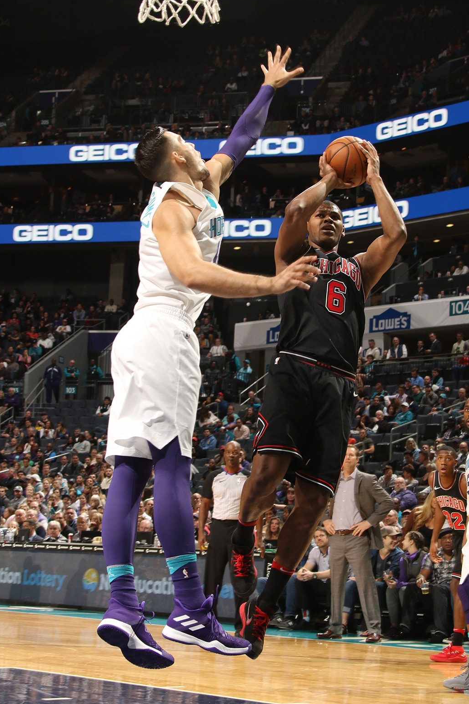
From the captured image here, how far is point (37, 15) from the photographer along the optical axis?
37.1 metres

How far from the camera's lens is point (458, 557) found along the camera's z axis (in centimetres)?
798

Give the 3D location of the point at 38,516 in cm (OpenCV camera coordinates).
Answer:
(-315, 264, 1420)

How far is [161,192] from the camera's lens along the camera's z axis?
142 inches

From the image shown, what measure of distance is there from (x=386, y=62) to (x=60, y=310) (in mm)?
14301

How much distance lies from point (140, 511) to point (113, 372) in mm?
10093

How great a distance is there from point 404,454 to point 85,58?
2719 cm

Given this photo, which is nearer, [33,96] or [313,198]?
[313,198]

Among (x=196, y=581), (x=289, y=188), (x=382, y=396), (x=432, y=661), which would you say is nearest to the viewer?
(x=196, y=581)

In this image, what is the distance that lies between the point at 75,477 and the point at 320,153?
1406cm

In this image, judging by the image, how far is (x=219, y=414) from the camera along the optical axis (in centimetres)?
2102

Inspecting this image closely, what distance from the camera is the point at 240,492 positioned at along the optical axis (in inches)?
383

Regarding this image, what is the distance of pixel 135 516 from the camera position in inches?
137

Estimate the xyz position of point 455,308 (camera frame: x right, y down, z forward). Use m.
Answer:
(5.52, -1.09, 22.11)

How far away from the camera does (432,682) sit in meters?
6.74

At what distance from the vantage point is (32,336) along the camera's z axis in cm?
2820

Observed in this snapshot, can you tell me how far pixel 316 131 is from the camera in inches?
1127

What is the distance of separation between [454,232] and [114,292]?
40.4 feet

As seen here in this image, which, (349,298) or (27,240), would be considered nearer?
(349,298)

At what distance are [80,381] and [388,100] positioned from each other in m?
13.1

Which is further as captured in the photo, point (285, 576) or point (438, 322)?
point (438, 322)

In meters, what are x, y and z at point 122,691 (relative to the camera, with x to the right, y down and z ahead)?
(-0.72, 2.19, 5.68)

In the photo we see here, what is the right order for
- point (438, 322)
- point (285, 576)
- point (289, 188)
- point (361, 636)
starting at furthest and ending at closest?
point (289, 188) → point (438, 322) → point (361, 636) → point (285, 576)
